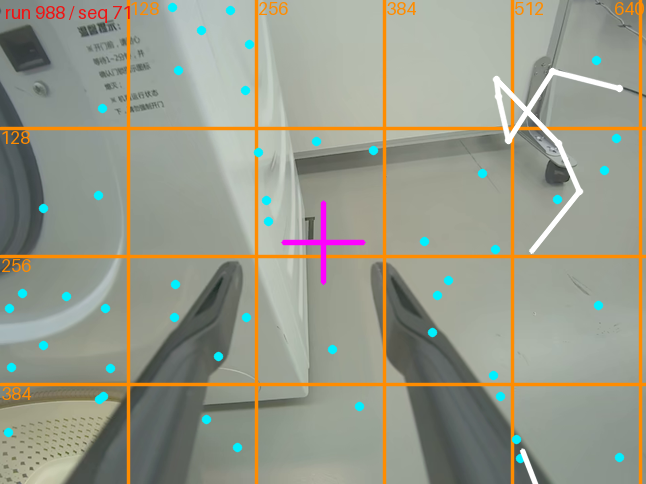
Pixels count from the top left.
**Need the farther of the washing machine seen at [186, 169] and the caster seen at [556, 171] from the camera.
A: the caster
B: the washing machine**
A

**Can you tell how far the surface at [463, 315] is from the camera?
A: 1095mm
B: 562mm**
B

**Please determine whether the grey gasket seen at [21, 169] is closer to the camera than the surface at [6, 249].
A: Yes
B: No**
A

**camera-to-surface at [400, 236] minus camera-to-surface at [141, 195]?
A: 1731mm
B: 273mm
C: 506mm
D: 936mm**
C

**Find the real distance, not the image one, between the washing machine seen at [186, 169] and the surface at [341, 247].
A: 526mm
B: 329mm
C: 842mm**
A

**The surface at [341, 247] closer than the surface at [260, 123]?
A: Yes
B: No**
B

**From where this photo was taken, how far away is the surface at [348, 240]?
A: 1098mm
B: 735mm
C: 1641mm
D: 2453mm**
B

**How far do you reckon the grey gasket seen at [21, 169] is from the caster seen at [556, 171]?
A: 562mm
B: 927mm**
B

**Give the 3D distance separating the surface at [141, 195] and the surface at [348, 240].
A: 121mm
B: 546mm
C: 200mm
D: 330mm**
B

